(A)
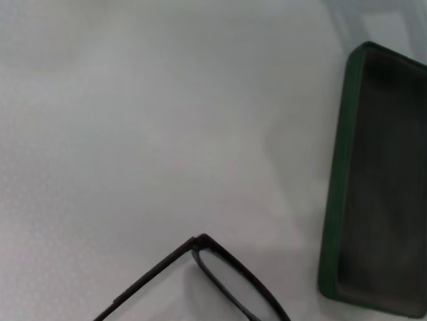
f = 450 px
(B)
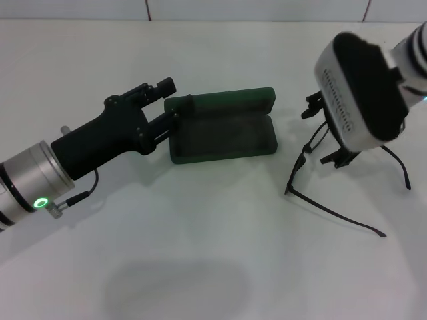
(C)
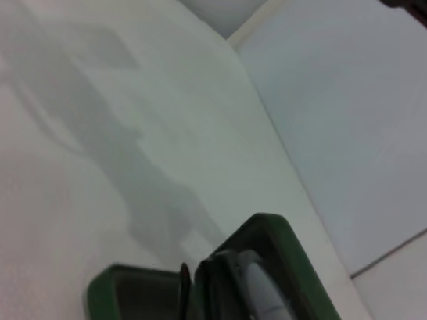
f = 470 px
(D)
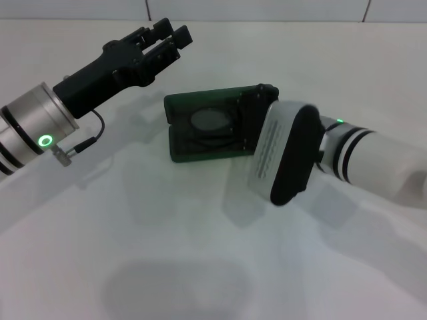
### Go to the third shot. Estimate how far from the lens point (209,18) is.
62.6 cm from the camera.

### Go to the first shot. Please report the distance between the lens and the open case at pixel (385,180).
Somewhere near 27.3 cm.

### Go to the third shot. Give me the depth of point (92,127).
Looks like 28.4 cm.

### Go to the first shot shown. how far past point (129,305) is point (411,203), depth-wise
Estimated 6.6 cm.

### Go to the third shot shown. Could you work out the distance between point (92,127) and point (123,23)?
My estimate is 17.0 cm.

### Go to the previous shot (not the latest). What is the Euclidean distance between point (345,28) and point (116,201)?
Straight line: 37.5 cm.

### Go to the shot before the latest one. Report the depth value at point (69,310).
Close to 19.5 cm.

